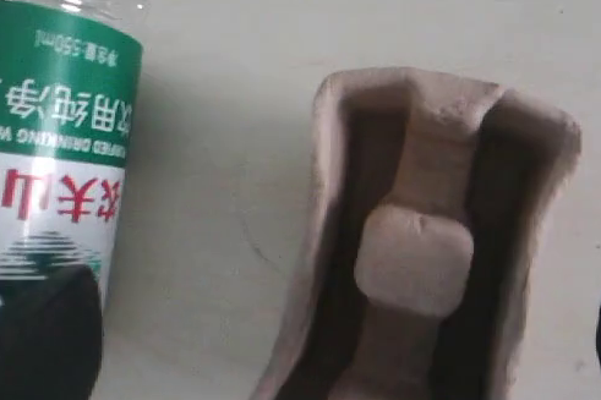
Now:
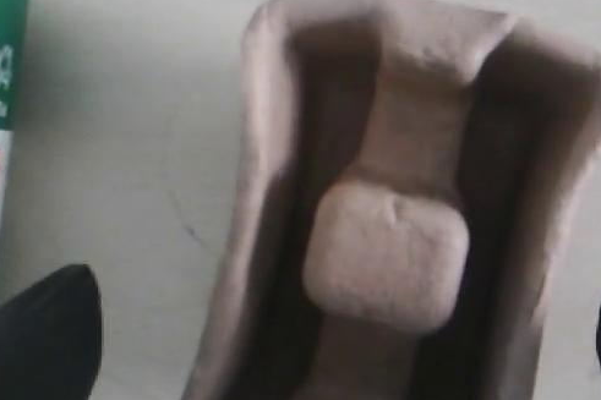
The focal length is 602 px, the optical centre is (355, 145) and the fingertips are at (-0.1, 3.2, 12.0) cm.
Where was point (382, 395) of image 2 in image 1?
[411, 373]
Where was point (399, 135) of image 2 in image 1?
[423, 171]
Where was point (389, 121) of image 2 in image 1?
[415, 161]
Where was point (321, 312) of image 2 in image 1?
[366, 303]
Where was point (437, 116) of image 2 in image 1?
[450, 157]
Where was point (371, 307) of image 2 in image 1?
[403, 296]
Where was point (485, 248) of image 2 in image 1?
[487, 259]
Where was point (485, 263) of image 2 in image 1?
[487, 270]
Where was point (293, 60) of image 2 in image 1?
[346, 116]
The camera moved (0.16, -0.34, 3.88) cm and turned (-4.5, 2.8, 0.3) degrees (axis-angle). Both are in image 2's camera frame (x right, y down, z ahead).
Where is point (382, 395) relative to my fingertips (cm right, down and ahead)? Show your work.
Match in image 1: (411, 373)
Lens distortion: small
With the camera's turn undone = (411, 373) rotated by (4.5, -2.8, -0.3) degrees = (381, 320)
Shift in y = 320 − 395 = -75 px
Pixels from centre = 320 − 145 = 175 px
Depth = (focal length × move down − pixels from centre × move ahead) / shift = (602 × (-0.34) − 175 × 3.88) / (-75) = (-204.68 − 679) / (-75) = -883.68 / (-75) = 11.8 cm
Right of the camera = (x − centre x) × depth / focal length = (382 − 355) × 11.8 / 602 = 0.5 cm
Down from the camera = (y − centre y) × depth / focal length = (395 − 145) × 11.8 / 602 = 4.9 cm
Offset = (right, down, depth) − fingertips = (0.5, 4.9, 11.8) − (-0.1, 3.2, 12.0) = (0.6, 1.7, -0.2) cm
Would the fingertips close on that exact spot? maybe
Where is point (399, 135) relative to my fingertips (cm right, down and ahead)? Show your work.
Match in image 1: (423, 171)
Lens distortion: small
With the camera's turn undone = (423, 171) rotated by (4.5, -2.8, -0.3) degrees = (393, 123)
Shift in y = 123 − 135 = -12 px
Pixels from centre = 123 − 145 = -22 px
Depth = (focal length × move down − pixels from centre × move ahead) / shift = (602 × (-0.34) − (-22) × 3.88) / (-12) = (-204.68 − (-85.36)) / (-12) = -119.32 / (-12) = 9.9 cm
Right of the camera = (x − centre x) × depth / focal length = (399 − 355) × 9.9 / 602 = 0.7 cm
Down from the camera = (y − centre y) × depth / focal length = (135 − 145) × 9.9 / 602 = -0.2 cm
Offset = (right, down, depth) − fingertips = (0.7, -0.2, 9.9) − (-0.1, 3.2, 12.0) = (0.8, -3.4, -2.1) cm
Would the fingertips close on that exact spot? no
